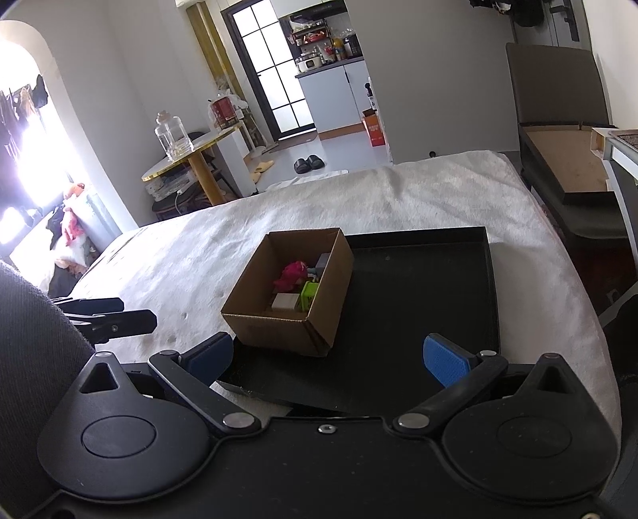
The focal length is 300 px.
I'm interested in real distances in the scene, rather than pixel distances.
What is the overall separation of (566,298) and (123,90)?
2.294 metres

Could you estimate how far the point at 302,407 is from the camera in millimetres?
353

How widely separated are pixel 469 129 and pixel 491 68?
40.4 centimetres

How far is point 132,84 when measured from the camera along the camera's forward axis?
55.32 inches

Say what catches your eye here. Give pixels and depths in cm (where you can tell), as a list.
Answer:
- grey cube (324, 260)
- pink toy (292, 274): 48.9 cm
- yellow round table (191, 148): 101.8 cm
- green cube (308, 294)
- white charger plug (285, 300): 48.7 cm
- small open cardboard box (287, 331): 37.3 cm

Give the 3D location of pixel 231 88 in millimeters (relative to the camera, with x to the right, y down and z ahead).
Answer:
(-1090, -1962, 2825)

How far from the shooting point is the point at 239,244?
0.762 meters

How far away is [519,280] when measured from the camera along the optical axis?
0.384 m

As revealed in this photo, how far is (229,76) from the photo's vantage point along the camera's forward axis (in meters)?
2.731

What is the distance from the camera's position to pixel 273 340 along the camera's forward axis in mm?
401

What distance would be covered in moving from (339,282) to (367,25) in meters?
1.461

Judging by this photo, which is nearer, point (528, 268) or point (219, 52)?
point (528, 268)

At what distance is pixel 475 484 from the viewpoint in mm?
35

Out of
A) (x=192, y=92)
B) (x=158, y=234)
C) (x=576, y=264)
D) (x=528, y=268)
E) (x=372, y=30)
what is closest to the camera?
(x=528, y=268)

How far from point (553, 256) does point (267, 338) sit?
468 mm

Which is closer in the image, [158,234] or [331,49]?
[158,234]

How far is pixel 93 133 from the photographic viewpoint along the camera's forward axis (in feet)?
3.990

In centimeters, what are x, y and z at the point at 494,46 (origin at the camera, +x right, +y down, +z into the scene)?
(88.0, -113.3, 106.8)
